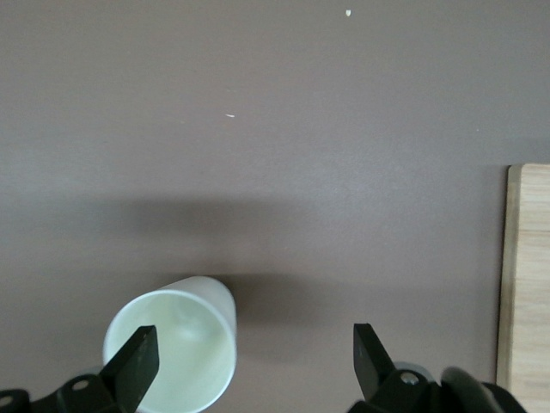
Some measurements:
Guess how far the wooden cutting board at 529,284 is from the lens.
Maybe 256 mm.

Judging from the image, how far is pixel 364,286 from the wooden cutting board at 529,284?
It's about 126 mm.

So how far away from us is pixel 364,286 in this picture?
Looks like 270 mm.

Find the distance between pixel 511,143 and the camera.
About 267 mm.

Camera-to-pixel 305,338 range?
Roughly 271 mm from the viewpoint.

